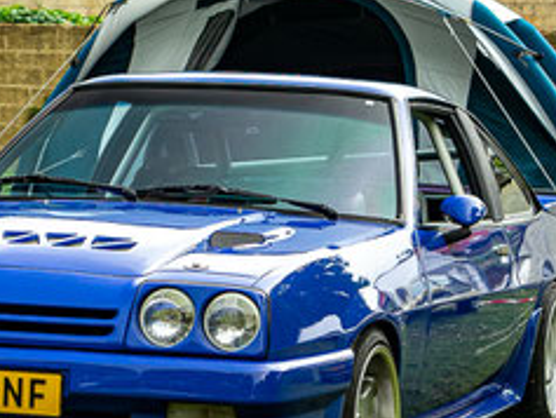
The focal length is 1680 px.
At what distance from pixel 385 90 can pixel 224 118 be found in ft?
2.22

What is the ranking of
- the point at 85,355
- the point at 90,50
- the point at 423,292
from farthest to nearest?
the point at 90,50 → the point at 423,292 → the point at 85,355

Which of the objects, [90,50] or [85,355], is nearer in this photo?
[85,355]

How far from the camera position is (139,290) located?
192 inches

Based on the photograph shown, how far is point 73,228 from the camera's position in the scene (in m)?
5.37

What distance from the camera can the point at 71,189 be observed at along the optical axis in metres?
6.10

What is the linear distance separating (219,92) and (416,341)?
129 cm

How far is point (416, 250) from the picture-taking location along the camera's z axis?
19.9ft

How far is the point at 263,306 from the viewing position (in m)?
4.83

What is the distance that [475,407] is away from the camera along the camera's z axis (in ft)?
23.0

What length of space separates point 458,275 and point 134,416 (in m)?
2.01

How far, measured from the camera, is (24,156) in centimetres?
651

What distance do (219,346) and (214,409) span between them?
182mm

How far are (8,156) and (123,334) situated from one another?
196 centimetres

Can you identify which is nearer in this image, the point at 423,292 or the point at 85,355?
the point at 85,355

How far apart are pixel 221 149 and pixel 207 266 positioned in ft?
4.45

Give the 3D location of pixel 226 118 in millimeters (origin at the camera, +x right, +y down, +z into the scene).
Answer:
(-196, -342, 6401)

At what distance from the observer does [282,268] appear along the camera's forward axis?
5.02 metres

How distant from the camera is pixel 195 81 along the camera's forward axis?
6.59 m

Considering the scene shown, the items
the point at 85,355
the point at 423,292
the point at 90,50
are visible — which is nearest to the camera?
the point at 85,355

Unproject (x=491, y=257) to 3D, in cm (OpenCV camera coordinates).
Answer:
(87, 20, 700)

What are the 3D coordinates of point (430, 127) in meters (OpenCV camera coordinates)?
(0.61, -0.33, 6.90)
